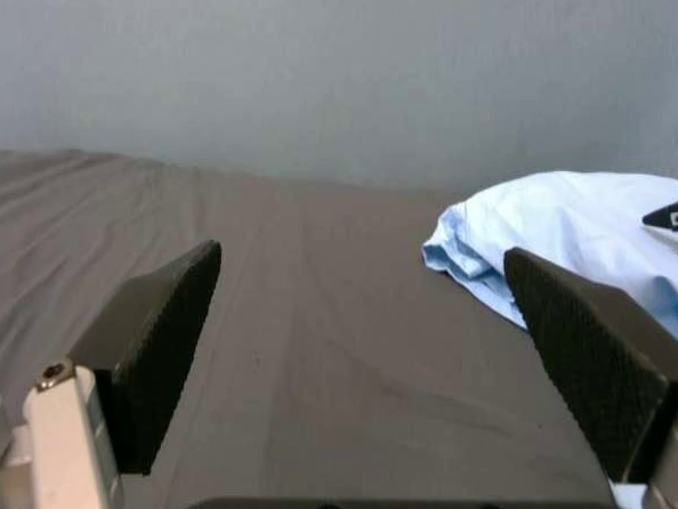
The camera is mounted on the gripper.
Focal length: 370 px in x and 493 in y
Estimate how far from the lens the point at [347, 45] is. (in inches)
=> About 26.0 inches
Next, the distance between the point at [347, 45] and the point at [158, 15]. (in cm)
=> About 34.1 centimeters
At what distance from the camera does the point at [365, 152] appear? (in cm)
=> About 72.3 centimeters
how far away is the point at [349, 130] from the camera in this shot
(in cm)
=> About 71.0 centimeters
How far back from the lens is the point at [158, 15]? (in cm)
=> About 65.2 centimeters
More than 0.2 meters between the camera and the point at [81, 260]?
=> Yes
